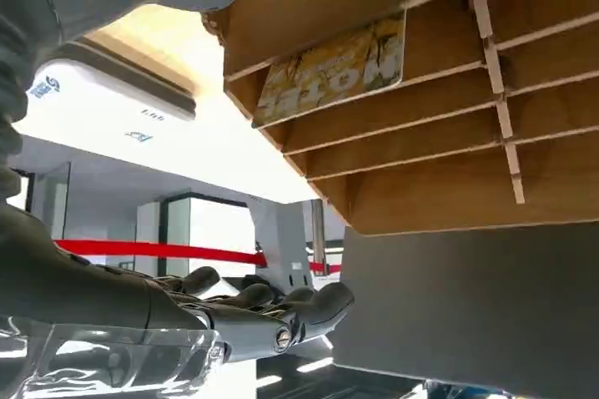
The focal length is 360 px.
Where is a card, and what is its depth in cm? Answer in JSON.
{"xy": [334, 68], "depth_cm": 12.4}
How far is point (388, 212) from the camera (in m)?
0.233
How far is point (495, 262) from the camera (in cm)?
27.6
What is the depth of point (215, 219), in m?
4.049
